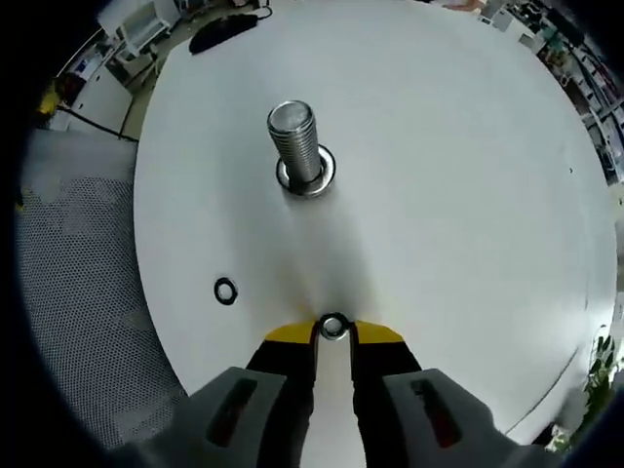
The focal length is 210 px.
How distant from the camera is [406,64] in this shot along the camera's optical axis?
0.152m

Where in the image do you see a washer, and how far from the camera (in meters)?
(333,326), 0.122 meters

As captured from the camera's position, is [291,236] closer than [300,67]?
Yes

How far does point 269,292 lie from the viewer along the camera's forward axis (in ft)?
0.413

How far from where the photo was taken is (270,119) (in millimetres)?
69

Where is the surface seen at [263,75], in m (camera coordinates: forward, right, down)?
(0.153, -0.062, -0.156)

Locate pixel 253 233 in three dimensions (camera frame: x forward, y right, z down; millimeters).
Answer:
(131, -49, 0)

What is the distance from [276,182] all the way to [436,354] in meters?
0.170

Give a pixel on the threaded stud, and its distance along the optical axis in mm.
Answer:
[297, 146], 78 mm

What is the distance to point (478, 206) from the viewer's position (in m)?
0.130

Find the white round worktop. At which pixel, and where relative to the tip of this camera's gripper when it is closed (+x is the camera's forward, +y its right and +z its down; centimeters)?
(468, 175), offset (0.6, 10.4, -10.2)

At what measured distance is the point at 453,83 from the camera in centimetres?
14.9

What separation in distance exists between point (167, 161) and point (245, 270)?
135 millimetres

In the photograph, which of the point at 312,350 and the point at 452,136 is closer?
the point at 312,350

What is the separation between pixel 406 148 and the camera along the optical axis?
0.450 ft

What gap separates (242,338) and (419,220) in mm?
148

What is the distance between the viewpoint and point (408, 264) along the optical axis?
12.6 centimetres

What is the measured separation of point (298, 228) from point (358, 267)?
0.045 metres

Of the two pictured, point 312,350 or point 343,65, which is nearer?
point 312,350

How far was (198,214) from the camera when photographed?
135mm
